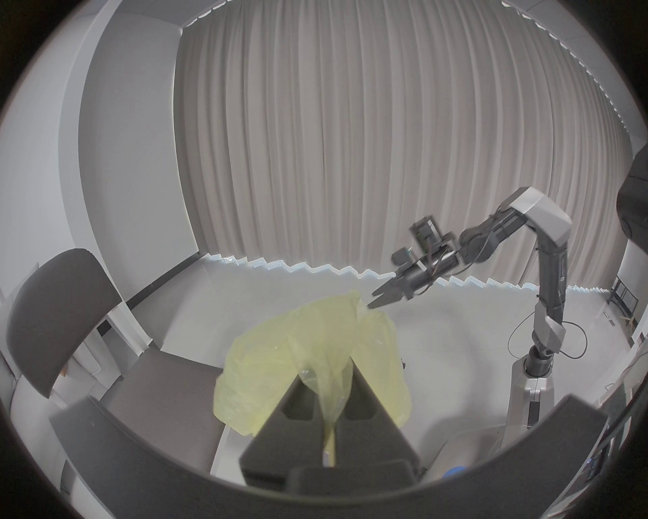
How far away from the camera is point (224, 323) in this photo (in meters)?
1.03

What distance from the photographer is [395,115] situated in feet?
2.86

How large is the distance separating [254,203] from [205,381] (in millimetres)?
1374

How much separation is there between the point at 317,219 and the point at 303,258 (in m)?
0.41

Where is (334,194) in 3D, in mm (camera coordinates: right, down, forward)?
(65, -485, 1232)

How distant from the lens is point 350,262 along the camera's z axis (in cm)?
152.4

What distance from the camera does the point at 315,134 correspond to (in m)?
1.08

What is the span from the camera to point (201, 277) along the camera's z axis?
1512mm

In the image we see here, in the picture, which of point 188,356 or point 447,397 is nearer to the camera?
point 447,397

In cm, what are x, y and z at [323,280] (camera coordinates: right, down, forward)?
(-1.3, 16.2, 147.0)

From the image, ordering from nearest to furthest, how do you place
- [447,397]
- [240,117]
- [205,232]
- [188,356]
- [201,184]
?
[447,397] < [188,356] < [240,117] < [201,184] < [205,232]

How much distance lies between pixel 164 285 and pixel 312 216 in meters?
1.63

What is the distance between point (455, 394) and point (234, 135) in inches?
87.30

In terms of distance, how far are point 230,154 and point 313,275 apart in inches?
49.62

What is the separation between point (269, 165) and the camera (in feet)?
4.20

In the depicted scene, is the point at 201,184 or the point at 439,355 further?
the point at 201,184

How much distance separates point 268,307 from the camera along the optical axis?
118.1 cm

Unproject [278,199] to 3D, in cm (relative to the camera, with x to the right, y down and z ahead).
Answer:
(-37.3, -49.4, 134.1)

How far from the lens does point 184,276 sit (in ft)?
5.01

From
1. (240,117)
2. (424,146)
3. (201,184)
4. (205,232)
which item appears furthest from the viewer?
(205,232)

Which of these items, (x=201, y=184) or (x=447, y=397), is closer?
(x=447, y=397)

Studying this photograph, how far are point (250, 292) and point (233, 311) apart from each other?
0.23m

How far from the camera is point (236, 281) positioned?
4.765 feet
